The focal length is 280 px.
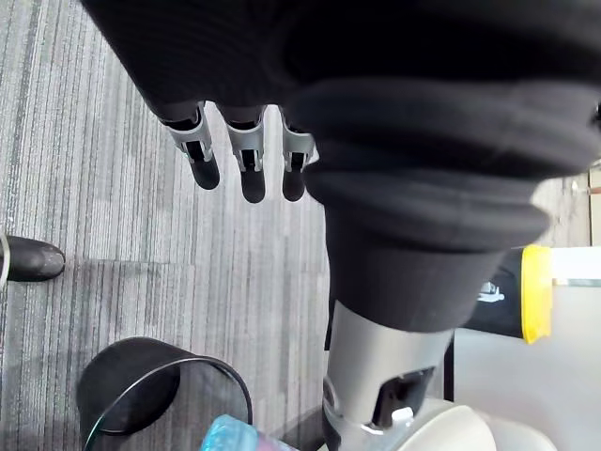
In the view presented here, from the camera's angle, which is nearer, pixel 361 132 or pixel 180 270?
pixel 361 132

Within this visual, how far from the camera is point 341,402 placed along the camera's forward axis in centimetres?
8.4

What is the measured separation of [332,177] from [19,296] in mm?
541

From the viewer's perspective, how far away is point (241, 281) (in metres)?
0.62

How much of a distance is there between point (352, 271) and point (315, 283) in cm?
69.5

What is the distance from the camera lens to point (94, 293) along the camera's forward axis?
1.488ft

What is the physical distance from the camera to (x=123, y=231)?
484mm

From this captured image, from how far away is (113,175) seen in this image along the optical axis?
48.1 cm

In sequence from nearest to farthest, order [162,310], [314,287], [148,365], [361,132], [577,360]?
[361,132] → [148,365] → [162,310] → [314,287] → [577,360]

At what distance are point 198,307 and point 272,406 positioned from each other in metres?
0.30

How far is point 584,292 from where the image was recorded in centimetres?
113.4

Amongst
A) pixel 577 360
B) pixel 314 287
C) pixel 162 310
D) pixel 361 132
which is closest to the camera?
pixel 361 132

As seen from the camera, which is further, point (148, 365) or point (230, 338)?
point (230, 338)

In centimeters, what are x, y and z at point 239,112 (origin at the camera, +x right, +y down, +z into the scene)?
(-2.7, -4.8, 11.2)

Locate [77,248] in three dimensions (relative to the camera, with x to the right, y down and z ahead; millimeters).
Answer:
(-361, 22, 445)

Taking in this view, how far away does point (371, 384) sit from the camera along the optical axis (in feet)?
0.26

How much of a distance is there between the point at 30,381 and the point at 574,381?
1.69 meters

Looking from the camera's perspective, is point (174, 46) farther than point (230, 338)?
No

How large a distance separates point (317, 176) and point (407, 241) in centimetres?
2.7

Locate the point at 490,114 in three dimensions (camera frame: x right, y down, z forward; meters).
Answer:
(0.032, -0.021, 0.051)

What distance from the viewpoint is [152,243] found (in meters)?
0.51

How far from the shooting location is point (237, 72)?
2.76 inches

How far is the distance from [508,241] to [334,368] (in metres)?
0.06
